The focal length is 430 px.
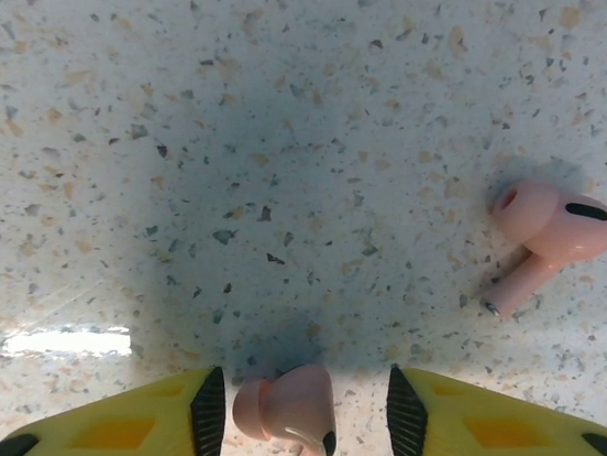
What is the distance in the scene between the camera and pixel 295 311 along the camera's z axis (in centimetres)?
9.7

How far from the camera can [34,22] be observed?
0.077m

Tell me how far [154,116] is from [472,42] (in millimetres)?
65

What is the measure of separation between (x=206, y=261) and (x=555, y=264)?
0.076 m

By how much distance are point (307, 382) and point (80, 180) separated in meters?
0.063

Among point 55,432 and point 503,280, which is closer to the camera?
point 55,432

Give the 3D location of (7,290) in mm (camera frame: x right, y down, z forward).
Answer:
(-62, 13, 88)

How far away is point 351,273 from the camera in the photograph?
0.096 m

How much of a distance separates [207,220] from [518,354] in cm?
8.2

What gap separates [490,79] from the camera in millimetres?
89

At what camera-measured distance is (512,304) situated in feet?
0.312

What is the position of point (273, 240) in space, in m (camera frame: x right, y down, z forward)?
(-0.006, 0.003, 0.092)

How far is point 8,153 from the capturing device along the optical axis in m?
0.082

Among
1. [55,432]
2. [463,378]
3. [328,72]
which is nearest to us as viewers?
[55,432]

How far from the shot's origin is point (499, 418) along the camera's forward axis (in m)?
0.069

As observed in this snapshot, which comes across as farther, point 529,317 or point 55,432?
point 529,317

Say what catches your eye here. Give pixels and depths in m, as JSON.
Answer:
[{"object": "salmon-pink earbud", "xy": [285, 411], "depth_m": 0.090}]

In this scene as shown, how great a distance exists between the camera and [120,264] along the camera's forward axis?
0.090 m
